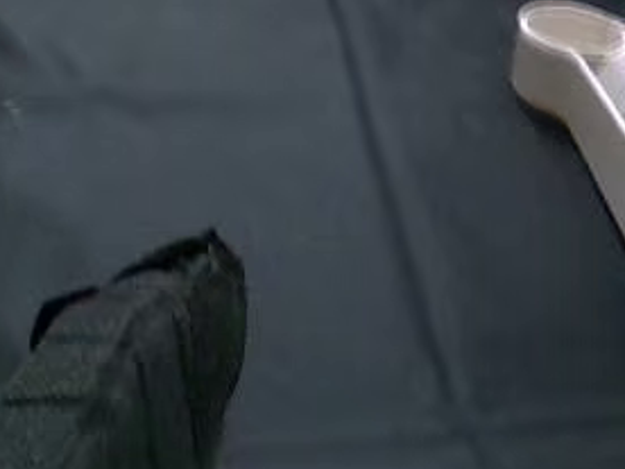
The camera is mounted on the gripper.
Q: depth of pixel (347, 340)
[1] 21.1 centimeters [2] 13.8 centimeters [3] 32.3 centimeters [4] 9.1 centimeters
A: [3]
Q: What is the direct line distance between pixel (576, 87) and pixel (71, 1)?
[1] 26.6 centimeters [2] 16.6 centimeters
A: [1]
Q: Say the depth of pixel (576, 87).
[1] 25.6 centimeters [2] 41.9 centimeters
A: [2]
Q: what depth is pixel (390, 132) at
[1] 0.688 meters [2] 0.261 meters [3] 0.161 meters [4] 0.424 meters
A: [4]
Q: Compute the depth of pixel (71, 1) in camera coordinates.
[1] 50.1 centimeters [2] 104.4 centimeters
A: [1]
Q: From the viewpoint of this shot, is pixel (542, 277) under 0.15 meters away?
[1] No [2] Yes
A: [1]
